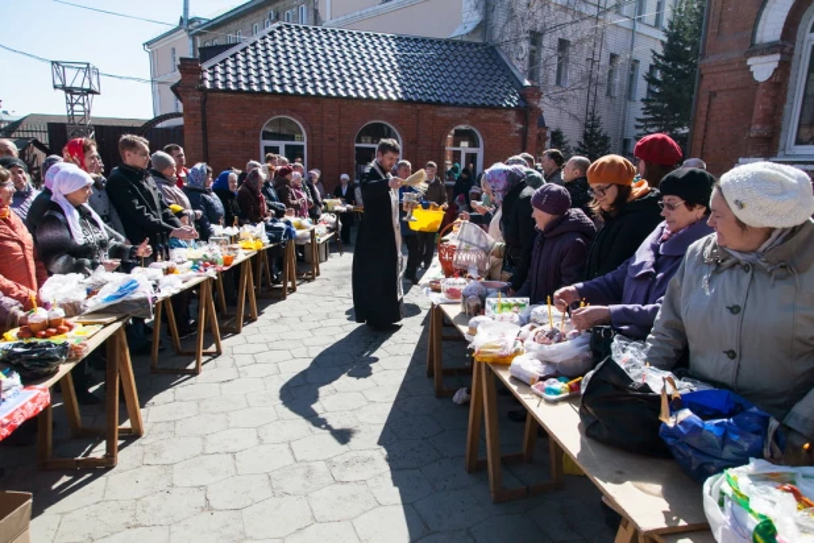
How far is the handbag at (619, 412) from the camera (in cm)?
166.3
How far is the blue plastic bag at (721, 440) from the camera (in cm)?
148.5
